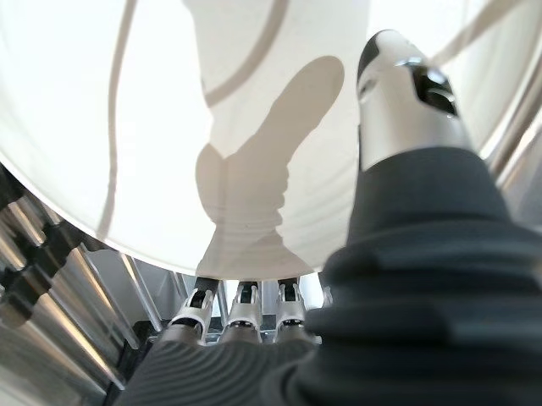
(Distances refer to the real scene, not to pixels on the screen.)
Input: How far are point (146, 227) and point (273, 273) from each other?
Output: 6.5 centimetres
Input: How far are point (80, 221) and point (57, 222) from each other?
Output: 5.2 centimetres
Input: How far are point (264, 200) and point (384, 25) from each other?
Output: 8.9 centimetres
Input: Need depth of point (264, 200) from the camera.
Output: 13.4 centimetres
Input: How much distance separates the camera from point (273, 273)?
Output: 13.0 centimetres
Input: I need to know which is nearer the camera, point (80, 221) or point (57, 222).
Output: Point (80, 221)
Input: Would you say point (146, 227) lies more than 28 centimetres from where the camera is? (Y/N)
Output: N
